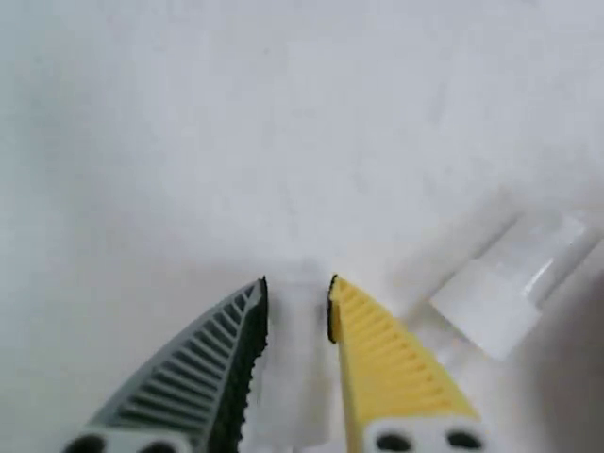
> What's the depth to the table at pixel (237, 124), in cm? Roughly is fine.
15 centimetres.
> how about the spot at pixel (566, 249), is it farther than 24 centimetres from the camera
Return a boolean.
False
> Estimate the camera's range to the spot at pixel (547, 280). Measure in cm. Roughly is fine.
13 centimetres.
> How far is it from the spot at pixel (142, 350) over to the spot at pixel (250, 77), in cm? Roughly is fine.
approx 11 centimetres
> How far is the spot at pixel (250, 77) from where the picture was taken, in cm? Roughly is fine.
It's roughly 15 centimetres from the lens.
